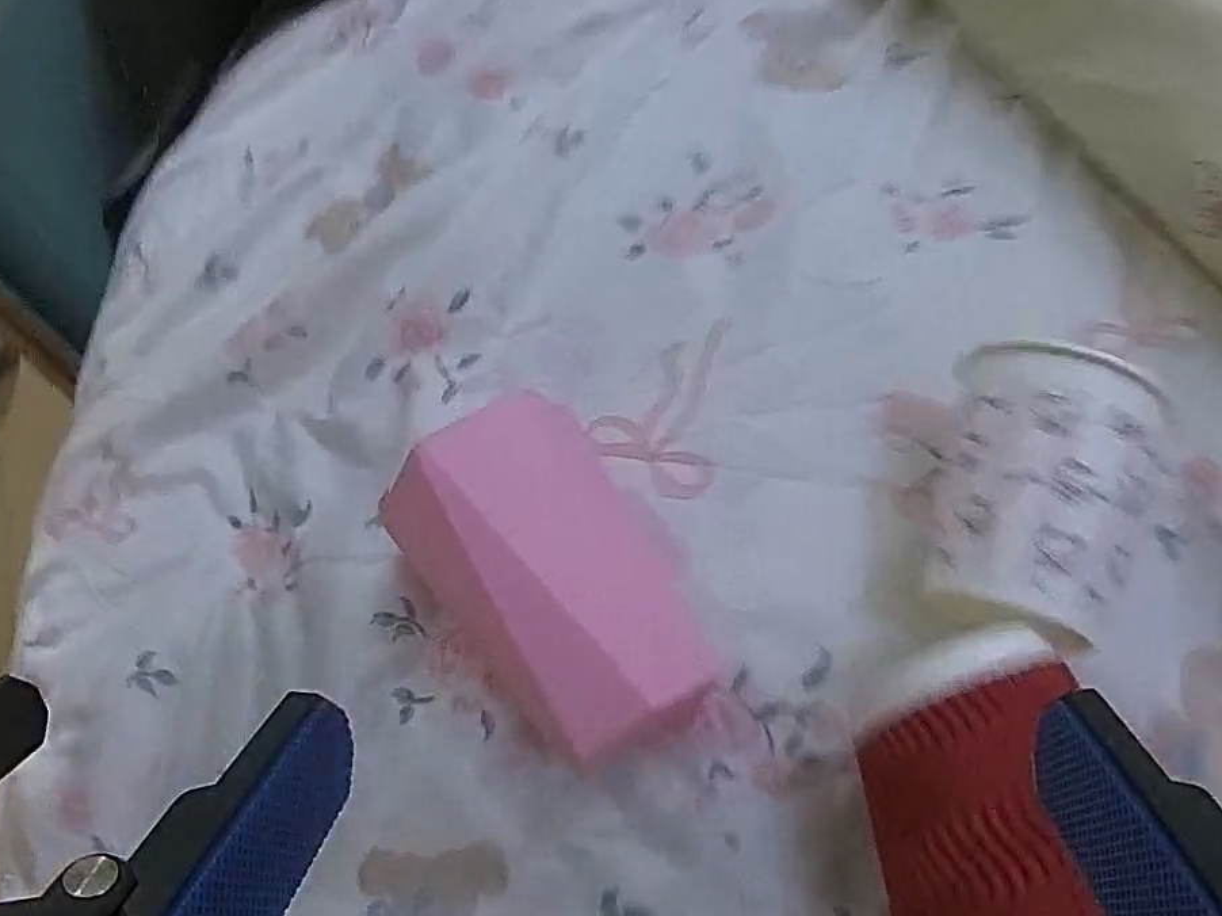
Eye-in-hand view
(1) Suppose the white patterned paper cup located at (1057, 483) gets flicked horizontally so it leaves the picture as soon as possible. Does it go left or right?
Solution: Right
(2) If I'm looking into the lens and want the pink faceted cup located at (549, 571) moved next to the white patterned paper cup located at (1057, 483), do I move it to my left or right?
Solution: Left
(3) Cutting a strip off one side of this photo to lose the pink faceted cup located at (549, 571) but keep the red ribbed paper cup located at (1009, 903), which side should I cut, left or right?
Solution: Left
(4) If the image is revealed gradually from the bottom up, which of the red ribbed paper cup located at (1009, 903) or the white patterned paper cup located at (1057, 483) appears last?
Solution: The white patterned paper cup
